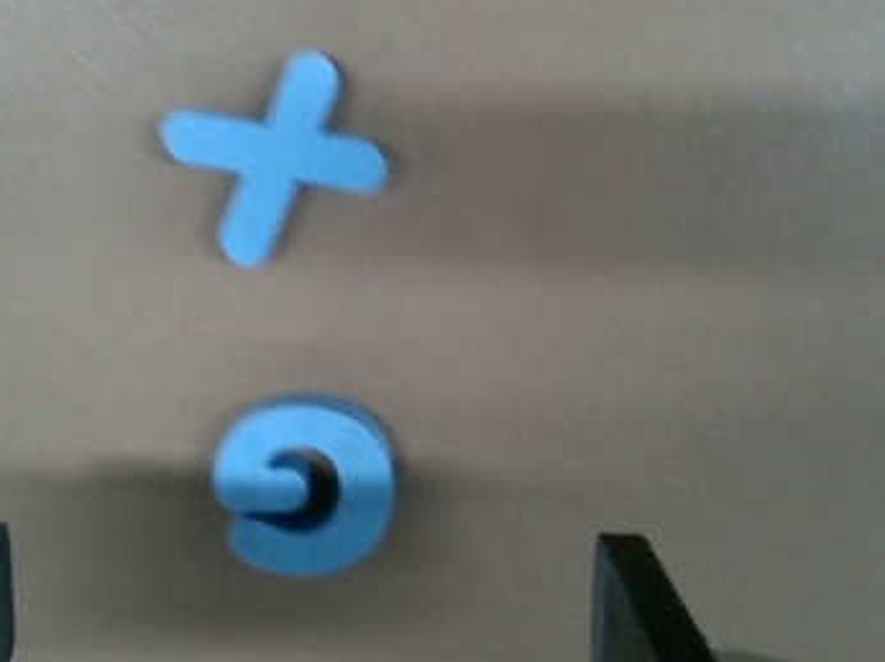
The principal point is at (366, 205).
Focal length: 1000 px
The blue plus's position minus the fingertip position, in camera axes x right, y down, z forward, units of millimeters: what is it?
[-4, -71, 3]
